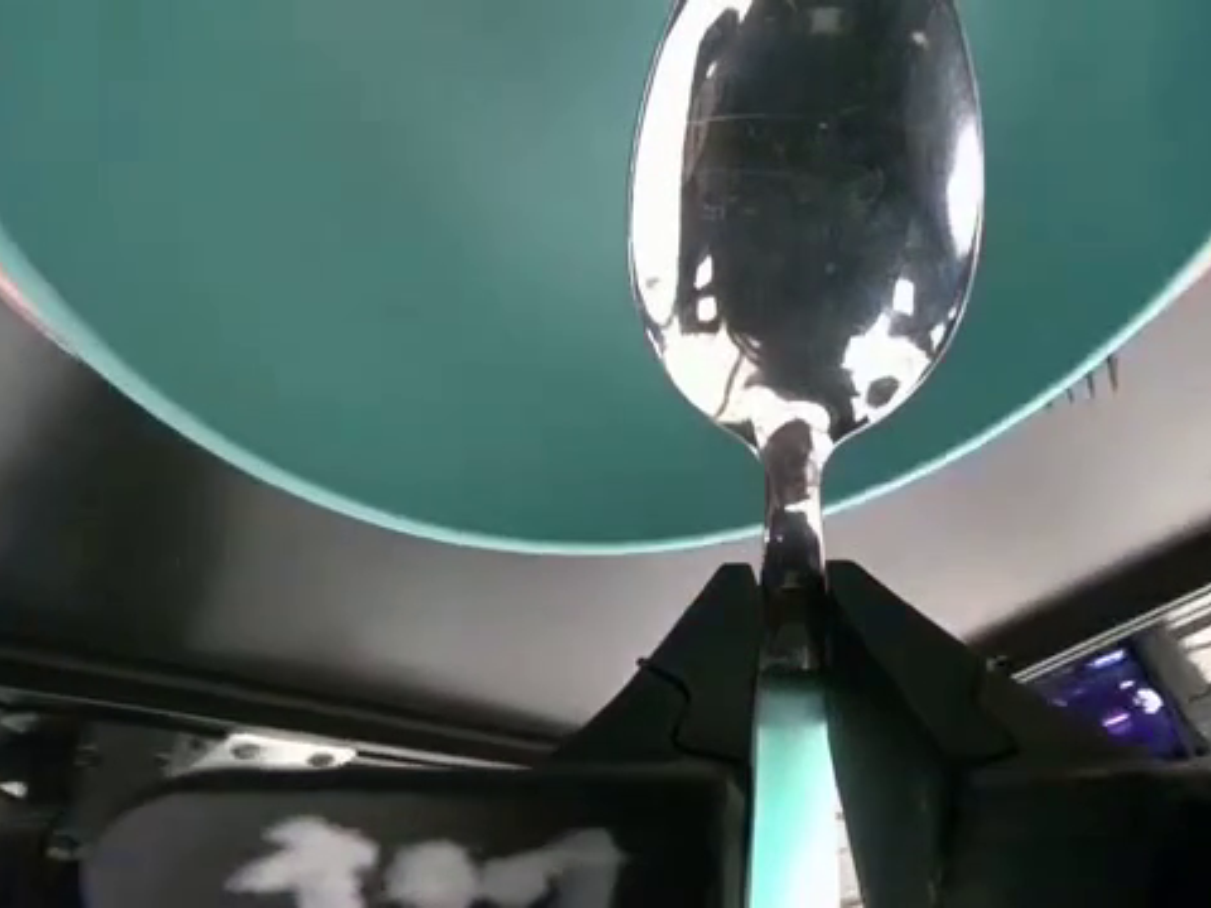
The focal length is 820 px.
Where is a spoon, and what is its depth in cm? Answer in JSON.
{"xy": [808, 167], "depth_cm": 9.3}
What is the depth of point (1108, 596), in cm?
43.9
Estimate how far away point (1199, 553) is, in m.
0.420
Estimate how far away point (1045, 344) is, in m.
0.135
